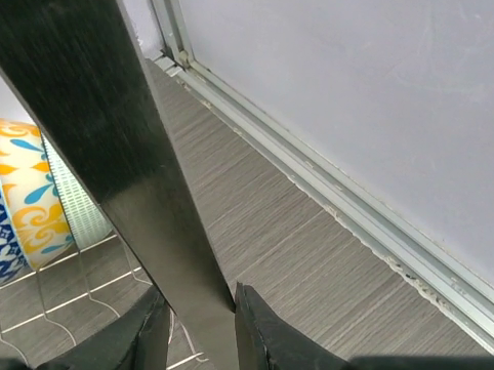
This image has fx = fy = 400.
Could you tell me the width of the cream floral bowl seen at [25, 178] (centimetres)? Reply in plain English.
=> To grasp the cream floral bowl seen at [25, 178], the gripper must open about 3.0 centimetres.
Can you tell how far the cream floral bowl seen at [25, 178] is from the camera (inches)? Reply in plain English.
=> The z-distance from the camera to the cream floral bowl seen at [25, 178] is 9.6 inches.
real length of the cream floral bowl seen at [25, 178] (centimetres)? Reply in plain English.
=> The longest measurement of the cream floral bowl seen at [25, 178] is around 10.1 centimetres.
